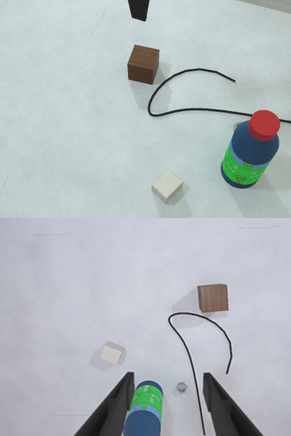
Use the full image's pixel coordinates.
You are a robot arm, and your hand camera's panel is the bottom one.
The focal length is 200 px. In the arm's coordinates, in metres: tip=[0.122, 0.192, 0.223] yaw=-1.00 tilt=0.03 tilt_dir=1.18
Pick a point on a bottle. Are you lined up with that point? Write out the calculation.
Bottle: at (143, 422)
Where the gripper would land: (170, 314)
Gap right in the image ≈ -0.033 m
Gap up in the image ≈ -0.122 m
Image right, in the arm's axes = (cos(yaw), sin(yaw)) = (cos(-1.00), sin(-1.00)) = (0.540, -0.841)
Image up, in the arm's axes = (-sin(yaw), cos(yaw)) = (0.841, 0.540)
Move = gap right · image right + gap up · image up = -0.033 · (0.540, -0.841) + (-0.122) · (0.841, 0.540) = (-0.120, -0.038) m
Goal = tip + move = (0.122, 0.192) + (-0.120, -0.038) = (0.002, 0.154) m
Distance to move = √((-0.120)² + (-0.038)²) = 0.126 m
Lined up (within 0.02 m)? 0.126 ≥ 0.02, so no
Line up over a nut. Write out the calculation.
Nut: at (182, 385)
Where the gripper would land: (170, 314)
Gap right in the image ≈ 0.021 m
Gap up in the image ≈ -0.121 m
Image right, in the arm's axes = (cos(yaw), sin(yaw)) = (cos(-1.00), sin(-1.00)) = (0.540, -0.841)
Image up, in the arm's axes = (-sin(yaw), cos(yaw)) = (0.841, 0.540)
Move = gap right · image right + gap up · image up = 0.021 · (0.540, -0.841) + (-0.121) · (0.841, 0.540) = (-0.090, -0.083) m
Goal = tip + move = (0.122, 0.192) + (-0.090, -0.083) = (0.032, 0.109) m
Distance to move = √((-0.090)² + (-0.083)²) = 0.122 m
Lined up to begin with (within 0.02 m)? 0.122 ≥ 0.02, so no
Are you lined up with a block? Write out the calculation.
Block: at (213, 298)
Where the gripper would land: (170, 314)
Gap right in the image ≈ 0.061 m
Gap up in the image ≈ 0.031 m
Image right, in the arm's axes = (cos(yaw), sin(yaw)) = (cos(-1.00), sin(-1.00)) = (0.540, -0.841)
Image up, in the arm's axes = (-sin(yaw), cos(yaw)) = (0.841, 0.540)
Move = gap right · image right + gap up · image up = 0.061 · (0.540, -0.841) + 0.031 · (0.841, 0.540) = (0.059, -0.035) m
Goal = tip + move = (0.122, 0.192) + (0.059, -0.035) = (0.181, 0.157) m
Distance to move = √(0.059² + (-0.035)²) = 0.069 m
Lined up (within 0.02 m)? 0.069 ≥ 0.02, so no
